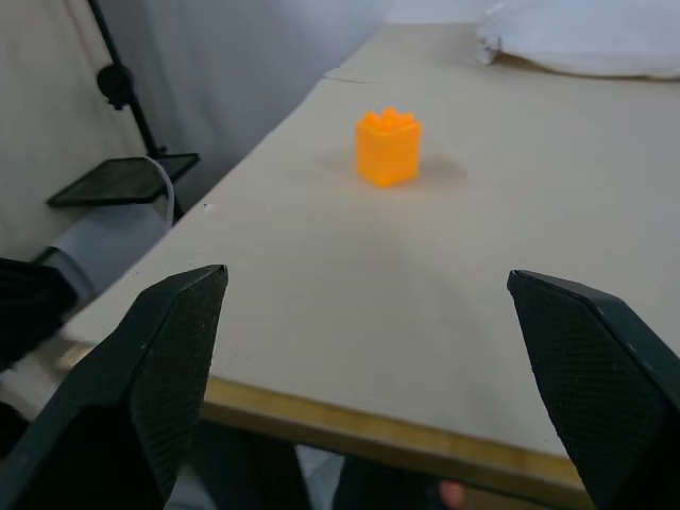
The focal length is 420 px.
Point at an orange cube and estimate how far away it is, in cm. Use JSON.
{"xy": [388, 146], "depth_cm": 28.9}
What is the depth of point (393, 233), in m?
0.259
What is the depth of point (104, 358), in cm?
6.3
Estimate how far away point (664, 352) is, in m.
0.064
